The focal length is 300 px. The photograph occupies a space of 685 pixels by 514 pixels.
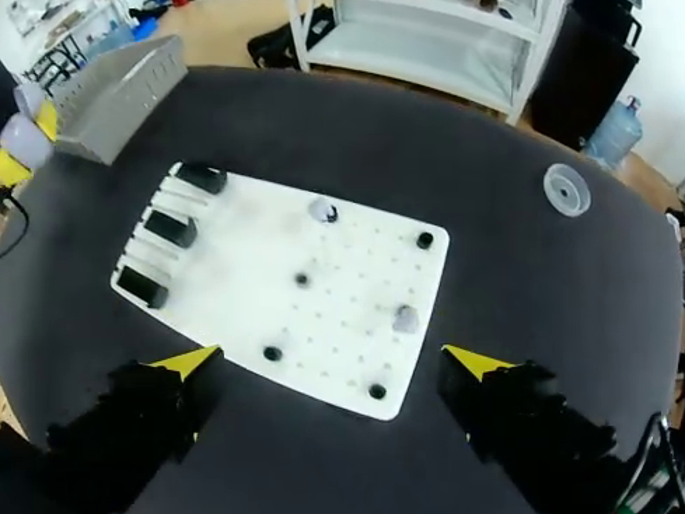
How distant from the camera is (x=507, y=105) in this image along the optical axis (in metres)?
1.090

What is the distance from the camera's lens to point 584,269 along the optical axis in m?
0.221

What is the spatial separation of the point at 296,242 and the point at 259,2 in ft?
10.499

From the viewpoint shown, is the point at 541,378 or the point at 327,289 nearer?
the point at 541,378

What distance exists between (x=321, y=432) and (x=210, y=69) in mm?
510

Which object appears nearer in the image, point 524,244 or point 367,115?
point 524,244

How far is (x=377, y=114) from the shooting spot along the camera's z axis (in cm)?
30.1

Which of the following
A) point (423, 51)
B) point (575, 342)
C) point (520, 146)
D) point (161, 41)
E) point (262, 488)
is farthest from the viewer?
point (423, 51)

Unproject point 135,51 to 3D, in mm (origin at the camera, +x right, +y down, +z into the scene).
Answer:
(-400, -393, 358)

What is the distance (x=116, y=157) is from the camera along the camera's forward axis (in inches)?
12.59

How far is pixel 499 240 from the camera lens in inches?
9.38

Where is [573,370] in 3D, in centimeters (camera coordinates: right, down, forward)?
(20.5, 10.3, 18.9)

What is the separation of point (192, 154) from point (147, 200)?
0.247ft

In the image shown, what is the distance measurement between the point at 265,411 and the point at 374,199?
200mm

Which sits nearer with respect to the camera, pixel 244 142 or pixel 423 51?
pixel 244 142

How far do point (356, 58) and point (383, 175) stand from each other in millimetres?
1364

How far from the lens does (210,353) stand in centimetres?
9.1

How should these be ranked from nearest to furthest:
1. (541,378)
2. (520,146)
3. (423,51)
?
(541,378) → (520,146) → (423,51)

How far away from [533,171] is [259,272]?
0.294 metres

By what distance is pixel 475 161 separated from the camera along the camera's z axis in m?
0.270

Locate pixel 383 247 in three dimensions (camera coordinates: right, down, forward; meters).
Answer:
(0.033, -0.008, 0.237)

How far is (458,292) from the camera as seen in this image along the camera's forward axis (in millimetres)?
225

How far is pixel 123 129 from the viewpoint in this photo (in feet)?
1.035
